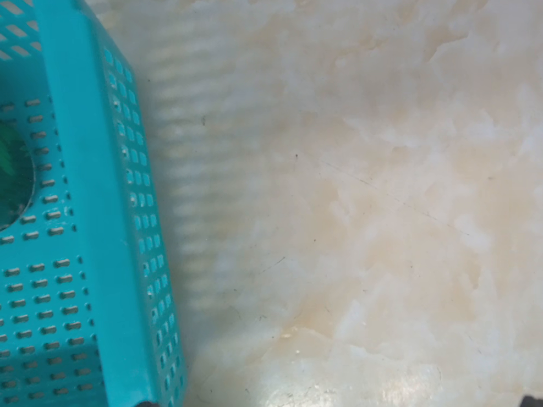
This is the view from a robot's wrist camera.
From the viewpoint of this photo, the spot at (450, 256) is 20.4 centimeters away.
By my estimate, the spot at (167, 394) is 19.7 centimeters from the camera.
The spot at (73, 276) is farther from the camera than the spot at (529, 121) by 5.8 centimeters.
